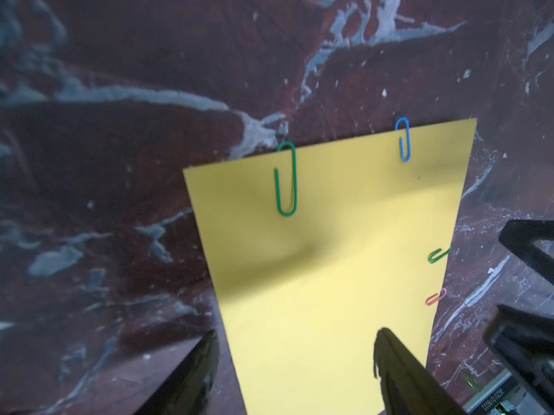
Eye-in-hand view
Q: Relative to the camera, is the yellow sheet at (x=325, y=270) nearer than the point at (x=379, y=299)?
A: Yes
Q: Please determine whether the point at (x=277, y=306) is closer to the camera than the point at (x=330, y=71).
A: No
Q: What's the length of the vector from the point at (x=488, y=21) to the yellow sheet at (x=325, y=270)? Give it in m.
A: 0.145m
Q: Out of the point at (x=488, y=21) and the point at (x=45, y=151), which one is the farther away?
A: The point at (x=488, y=21)
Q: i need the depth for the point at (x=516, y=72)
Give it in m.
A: 0.127m
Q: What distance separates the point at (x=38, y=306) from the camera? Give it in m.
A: 0.080m
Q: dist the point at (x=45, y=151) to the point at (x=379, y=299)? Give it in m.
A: 0.162m
